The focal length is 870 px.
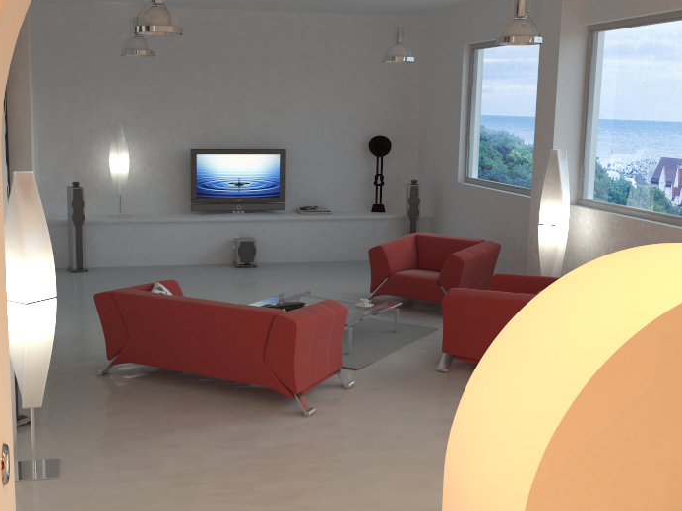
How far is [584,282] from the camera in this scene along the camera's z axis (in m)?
2.68

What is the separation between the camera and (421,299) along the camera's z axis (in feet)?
30.6

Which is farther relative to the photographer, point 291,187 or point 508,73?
point 291,187

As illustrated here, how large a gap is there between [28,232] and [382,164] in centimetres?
848

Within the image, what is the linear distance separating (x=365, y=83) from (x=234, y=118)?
78.9 inches

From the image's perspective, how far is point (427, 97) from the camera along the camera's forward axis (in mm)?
12775

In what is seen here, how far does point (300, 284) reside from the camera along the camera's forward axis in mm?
10779

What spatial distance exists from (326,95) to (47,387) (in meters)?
7.23

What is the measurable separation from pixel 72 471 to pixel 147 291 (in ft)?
7.10

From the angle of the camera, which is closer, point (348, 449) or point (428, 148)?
point (348, 449)

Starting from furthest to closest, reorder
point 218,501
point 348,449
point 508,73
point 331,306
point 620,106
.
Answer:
point 508,73 > point 620,106 > point 331,306 > point 348,449 > point 218,501

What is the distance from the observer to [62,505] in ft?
15.3

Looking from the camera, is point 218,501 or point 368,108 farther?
point 368,108

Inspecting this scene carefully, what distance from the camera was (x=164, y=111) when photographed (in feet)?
39.6

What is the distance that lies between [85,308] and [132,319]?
2851mm

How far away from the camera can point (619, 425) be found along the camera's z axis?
2333 millimetres

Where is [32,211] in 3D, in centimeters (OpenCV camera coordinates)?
(-173, -25, 479)

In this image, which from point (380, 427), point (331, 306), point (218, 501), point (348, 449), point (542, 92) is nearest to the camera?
point (218, 501)

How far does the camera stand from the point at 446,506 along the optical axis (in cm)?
278

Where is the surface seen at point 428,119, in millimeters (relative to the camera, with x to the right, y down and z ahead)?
(1260, -1974, 12756)

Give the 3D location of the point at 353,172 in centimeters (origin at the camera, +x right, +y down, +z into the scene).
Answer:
(18, -123, 1297)

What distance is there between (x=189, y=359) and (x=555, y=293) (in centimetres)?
425

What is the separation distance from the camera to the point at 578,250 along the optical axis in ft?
29.5
